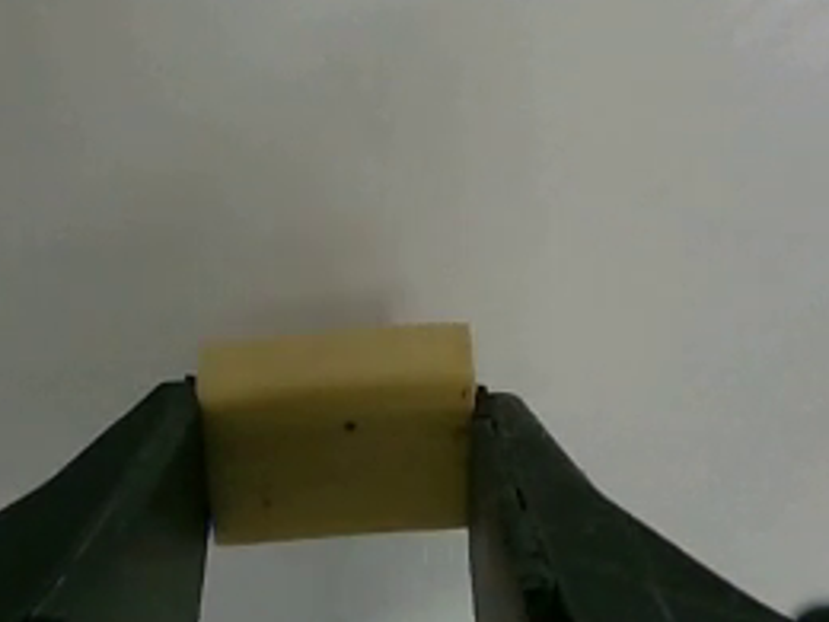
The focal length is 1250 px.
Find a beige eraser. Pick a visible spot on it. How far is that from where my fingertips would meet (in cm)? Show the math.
Where the fingertips would meet: at (331, 415), depth ~ 14.9 cm
Beige eraser: at (336, 432), depth ~ 13.9 cm
Forward = object depth - fingertip depth = 13.9 - 14.9 = -1.0 cm
Right of the fingertips ~ 0.1 cm
Down from the fingertips ~ 0.1 cm
Distance = sqrt(forward**2 + right**2 + down**2) = sqrt((-1.0)**2 + 0.1**2 + 0.1**2) = 1.0 cm
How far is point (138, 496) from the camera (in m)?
0.106
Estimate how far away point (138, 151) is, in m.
0.158
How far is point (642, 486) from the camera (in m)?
0.189
